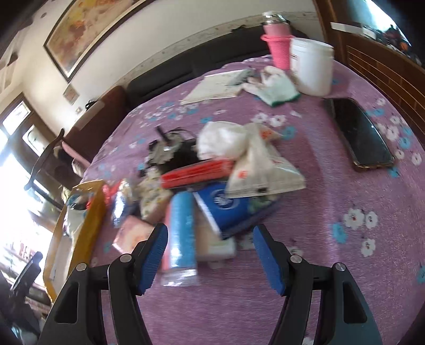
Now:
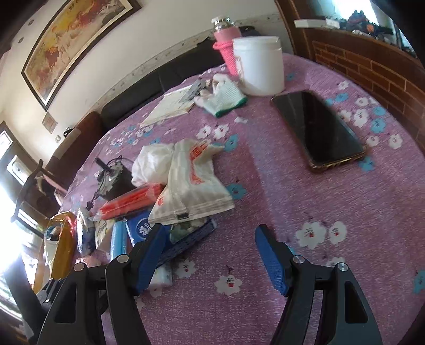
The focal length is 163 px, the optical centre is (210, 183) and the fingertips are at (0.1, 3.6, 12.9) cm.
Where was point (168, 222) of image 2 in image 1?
[246, 195]
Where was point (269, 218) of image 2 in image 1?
[325, 201]
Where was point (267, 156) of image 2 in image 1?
[321, 150]
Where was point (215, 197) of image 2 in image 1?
[292, 176]
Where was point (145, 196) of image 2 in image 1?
[218, 168]
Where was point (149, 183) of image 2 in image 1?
[221, 157]
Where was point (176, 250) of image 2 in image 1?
[250, 222]
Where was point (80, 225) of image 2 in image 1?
[120, 194]
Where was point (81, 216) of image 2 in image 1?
[125, 184]
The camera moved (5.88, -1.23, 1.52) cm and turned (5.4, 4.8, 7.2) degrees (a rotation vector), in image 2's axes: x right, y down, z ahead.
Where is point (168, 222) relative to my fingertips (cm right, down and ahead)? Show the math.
Same point in image 1: (246, 195)
Lens distortion: small
Without the rotation = (246, 195) rotated by (-5.4, -4.8, -7.2) degrees = (234, 207)
Shift in x = 234 - 168 = 66 px
Pixels from centre = 234 - 210 = 24 px
Depth = (focal length × move right - pixels from centre × move ahead) / shift = (163 × 5.88 - 24 × 1.52) / 66 = (958.44 - 36.48) / 66 = 921.96 / 66 = 14.0 cm
Right of the camera ≈ -3.8 cm
Down from the camera ≈ 3.6 cm
Offset = (right, down, depth) - fingertips = (-3.8, 3.6, 14.0) - (0.1, 3.6, 12.9) = (-3.9, 0.0, 1.1) cm
Between the fingers? maybe
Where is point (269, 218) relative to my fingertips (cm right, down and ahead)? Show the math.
Same point in image 1: (325, 201)
Lens distortion: too large to triangulate
Depth ≈ 13.1 cm
Right of the camera ≈ 5.1 cm
Down from the camera ≈ 3.1 cm
Offset = (right, down, depth) - fingertips = (5.1, 3.1, 13.1) - (0.1, 3.6, 12.9) = (5.0, -0.5, 0.2) cm
Between the fingers? maybe
